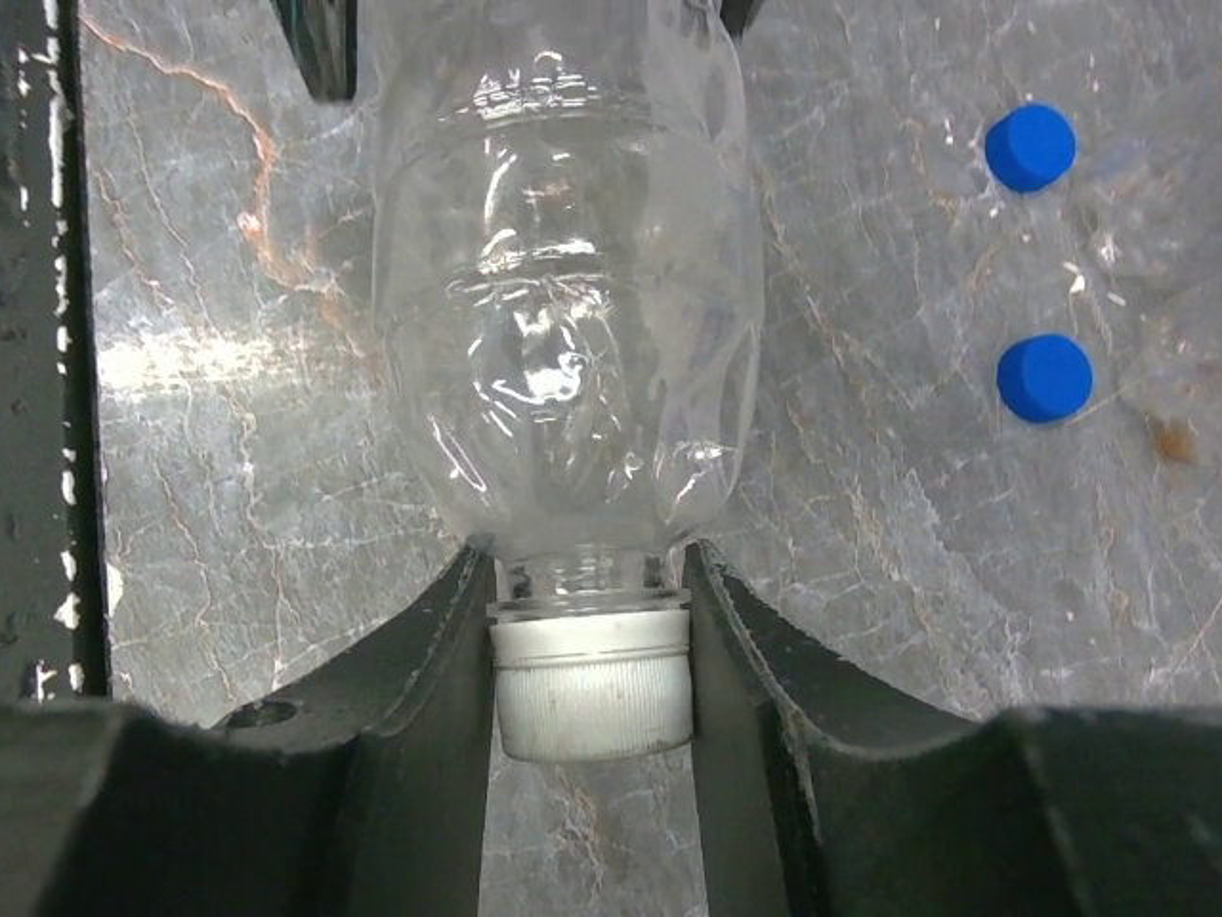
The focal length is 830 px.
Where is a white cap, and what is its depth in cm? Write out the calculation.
Pixel: (590, 686)
Edge pixels: (589, 615), (598, 760)
Apparent size = sqrt((598 - 589)^2 + (760 - 615)^2) = 145 px
Physical size ≈ 2.2 cm
Distance from the camera = focal length * physical size / apparent size = 830 * 2.2 / 145 = 12.6 cm
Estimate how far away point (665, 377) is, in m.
0.13
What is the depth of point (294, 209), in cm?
24.5
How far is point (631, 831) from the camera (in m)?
0.24
